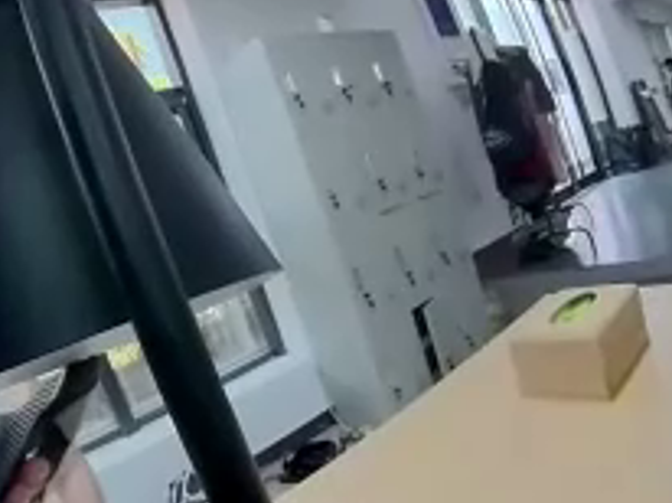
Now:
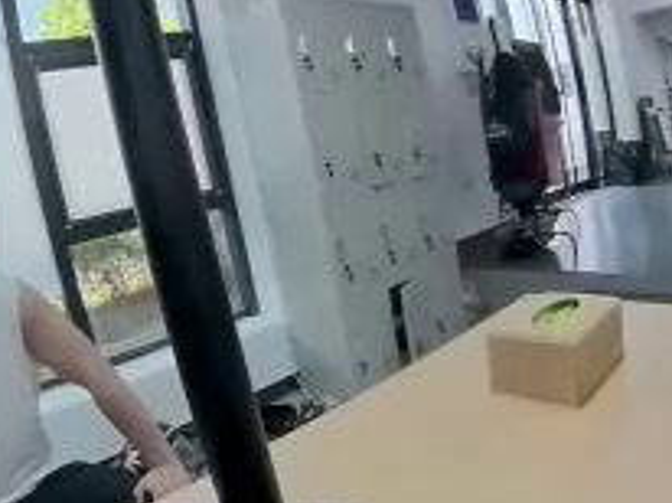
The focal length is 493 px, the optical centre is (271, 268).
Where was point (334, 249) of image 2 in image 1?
[351, 279]
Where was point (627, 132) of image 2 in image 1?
[625, 118]
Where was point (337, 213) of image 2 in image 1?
[349, 243]
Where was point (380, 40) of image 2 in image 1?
[366, 68]
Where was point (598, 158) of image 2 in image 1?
[601, 149]
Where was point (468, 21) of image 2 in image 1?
[450, 35]
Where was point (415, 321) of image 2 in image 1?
[443, 339]
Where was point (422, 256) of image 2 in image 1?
[440, 273]
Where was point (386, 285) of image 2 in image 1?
[408, 307]
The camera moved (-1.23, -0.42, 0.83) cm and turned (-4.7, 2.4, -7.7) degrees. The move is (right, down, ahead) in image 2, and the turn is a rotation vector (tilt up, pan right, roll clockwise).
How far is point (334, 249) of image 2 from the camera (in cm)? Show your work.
Same point in image 1: (351, 279)
Lens distortion: small
With the camera's turn undone = (351, 279) rotated by (4.7, -2.4, 7.7) degrees = (331, 248)
Disparity in x = 331 − 334 = -3 px, too small to triangulate
Estimated depth ≈ 203.3 cm
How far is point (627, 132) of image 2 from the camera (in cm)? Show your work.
Same point in image 1: (625, 118)
Lens distortion: too large to triangulate
Estimated depth ≈ 492.5 cm
